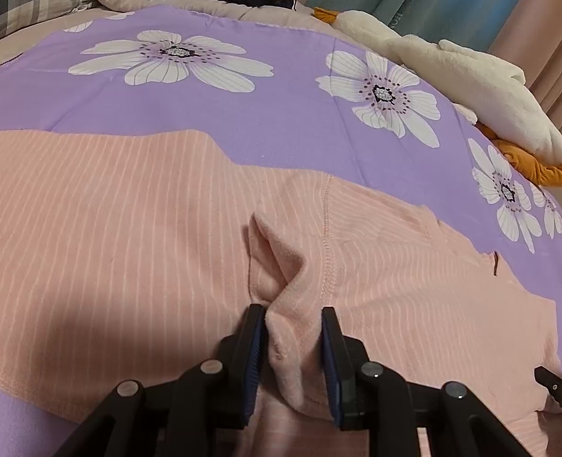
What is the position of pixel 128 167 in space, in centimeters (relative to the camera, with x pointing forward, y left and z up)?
(12.3, 7.7, 3.1)

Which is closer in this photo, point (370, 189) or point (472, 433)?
point (472, 433)

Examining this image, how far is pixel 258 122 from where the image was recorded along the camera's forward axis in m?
0.22

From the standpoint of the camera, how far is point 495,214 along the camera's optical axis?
13.17 inches

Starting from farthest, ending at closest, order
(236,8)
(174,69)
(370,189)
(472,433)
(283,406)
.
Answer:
(236,8), (174,69), (370,189), (283,406), (472,433)

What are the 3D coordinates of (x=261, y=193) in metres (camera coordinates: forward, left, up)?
(0.150, 0.011, 0.019)

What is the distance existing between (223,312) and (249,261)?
0.090 ft

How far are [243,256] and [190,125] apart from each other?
11.4 centimetres

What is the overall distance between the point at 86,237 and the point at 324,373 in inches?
4.13

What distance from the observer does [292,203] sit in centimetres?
15.3

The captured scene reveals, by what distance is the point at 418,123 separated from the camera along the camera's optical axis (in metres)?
0.39

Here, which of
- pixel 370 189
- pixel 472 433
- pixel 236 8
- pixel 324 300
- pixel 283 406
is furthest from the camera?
pixel 236 8

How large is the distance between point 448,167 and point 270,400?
0.38 m

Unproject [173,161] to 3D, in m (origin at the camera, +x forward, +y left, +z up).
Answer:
(0.132, 0.055, 0.034)

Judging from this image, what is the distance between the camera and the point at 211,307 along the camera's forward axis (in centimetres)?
9.8

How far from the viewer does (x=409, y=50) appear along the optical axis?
551mm

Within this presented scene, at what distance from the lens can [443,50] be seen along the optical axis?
0.48m

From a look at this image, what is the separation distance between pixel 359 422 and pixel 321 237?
0.299 ft

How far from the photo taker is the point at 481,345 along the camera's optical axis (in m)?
0.14

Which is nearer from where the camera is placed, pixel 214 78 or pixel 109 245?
pixel 109 245

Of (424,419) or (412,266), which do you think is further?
(412,266)

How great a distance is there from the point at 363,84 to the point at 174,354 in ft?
1.48

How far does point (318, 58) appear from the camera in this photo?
1.333 feet
